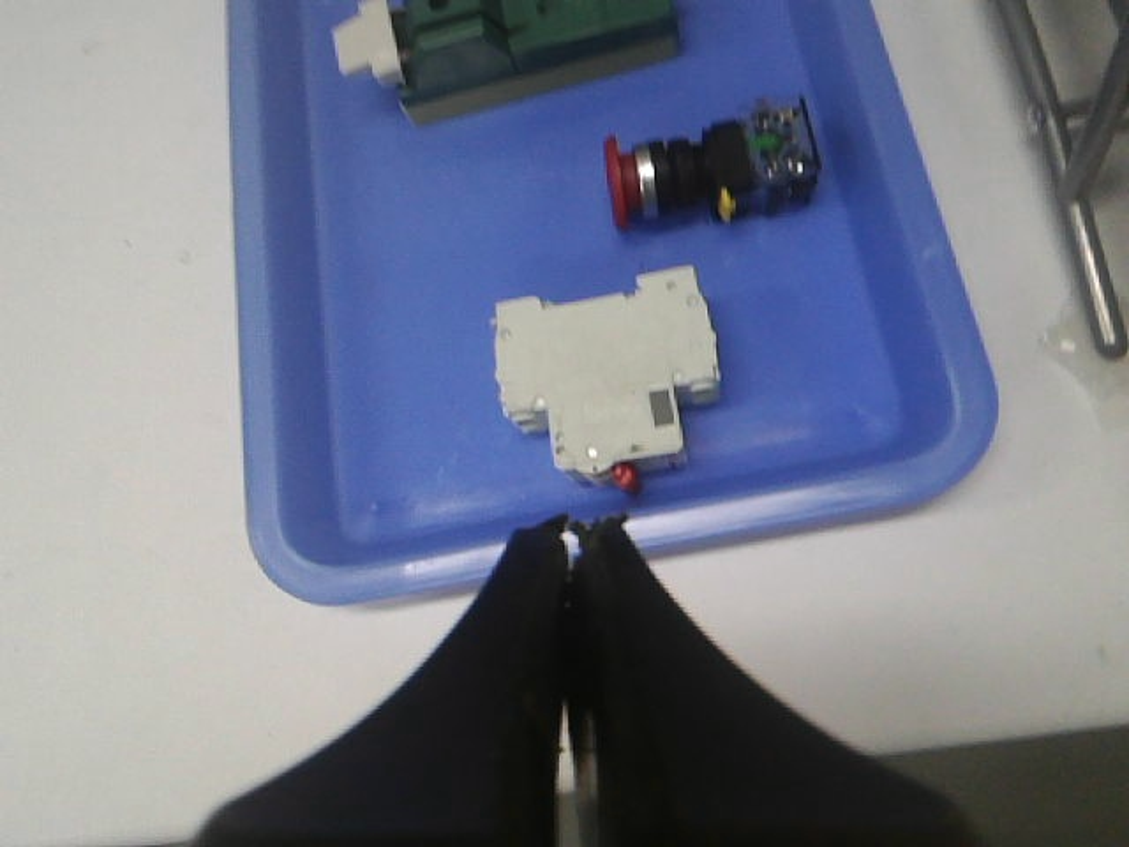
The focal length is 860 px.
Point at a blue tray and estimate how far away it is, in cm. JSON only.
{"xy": [385, 230], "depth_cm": 37.2}
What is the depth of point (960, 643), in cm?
29.2
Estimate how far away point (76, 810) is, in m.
0.332
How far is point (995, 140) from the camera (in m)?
0.338
